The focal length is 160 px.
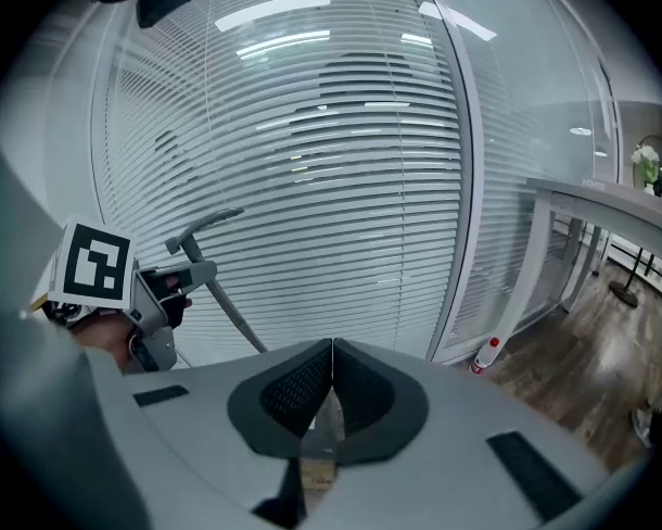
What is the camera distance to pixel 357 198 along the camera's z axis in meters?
0.293

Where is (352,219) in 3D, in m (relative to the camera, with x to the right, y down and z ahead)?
(0.041, -0.088, 0.311)

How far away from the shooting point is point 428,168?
266 millimetres

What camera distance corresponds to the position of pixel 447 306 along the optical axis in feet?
1.317

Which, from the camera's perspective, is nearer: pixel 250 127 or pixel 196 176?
pixel 250 127

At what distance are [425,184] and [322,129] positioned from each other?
22.1 centimetres

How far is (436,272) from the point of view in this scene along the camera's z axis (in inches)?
14.55

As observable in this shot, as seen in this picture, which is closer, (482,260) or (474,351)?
(482,260)

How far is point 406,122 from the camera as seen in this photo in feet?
0.742

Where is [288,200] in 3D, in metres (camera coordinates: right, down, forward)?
(-0.080, -0.120, 0.290)

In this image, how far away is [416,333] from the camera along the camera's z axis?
468mm

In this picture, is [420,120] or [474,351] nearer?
[420,120]

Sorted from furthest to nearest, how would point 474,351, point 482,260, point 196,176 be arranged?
point 474,351 > point 482,260 > point 196,176

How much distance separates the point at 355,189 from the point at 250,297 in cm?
34.3

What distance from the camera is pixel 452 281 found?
37.1 centimetres

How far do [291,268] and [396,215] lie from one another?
9.72 inches

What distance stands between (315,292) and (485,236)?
0.448 m

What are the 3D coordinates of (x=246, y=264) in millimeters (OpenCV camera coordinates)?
(-187, -1, 344)

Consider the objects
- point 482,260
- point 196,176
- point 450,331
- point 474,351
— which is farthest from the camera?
point 474,351

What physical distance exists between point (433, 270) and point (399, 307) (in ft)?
0.429

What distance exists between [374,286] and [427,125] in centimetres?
36.0

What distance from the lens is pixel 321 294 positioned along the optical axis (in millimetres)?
384

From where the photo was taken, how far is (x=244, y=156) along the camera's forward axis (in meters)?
0.250
